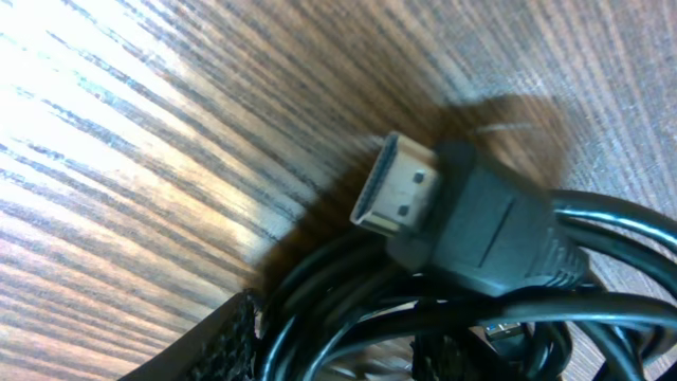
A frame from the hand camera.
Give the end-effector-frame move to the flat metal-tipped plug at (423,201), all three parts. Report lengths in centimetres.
1.6 to the right, then 4.4 up, then 1.7 back

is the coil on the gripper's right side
Yes

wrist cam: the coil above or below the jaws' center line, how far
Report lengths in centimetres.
1.6 up

